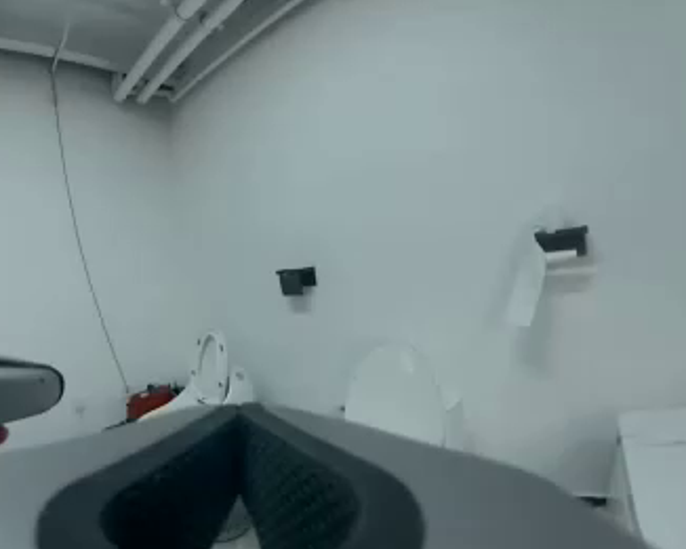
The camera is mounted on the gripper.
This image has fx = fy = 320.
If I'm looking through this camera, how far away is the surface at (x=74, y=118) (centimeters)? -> 149.8
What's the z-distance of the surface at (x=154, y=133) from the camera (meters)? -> 2.034
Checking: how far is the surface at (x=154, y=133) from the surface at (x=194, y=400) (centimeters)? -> 201.5
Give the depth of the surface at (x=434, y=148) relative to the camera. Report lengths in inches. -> 50.2
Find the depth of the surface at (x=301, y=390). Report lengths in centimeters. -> 176.1
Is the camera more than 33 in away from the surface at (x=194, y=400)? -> Yes.
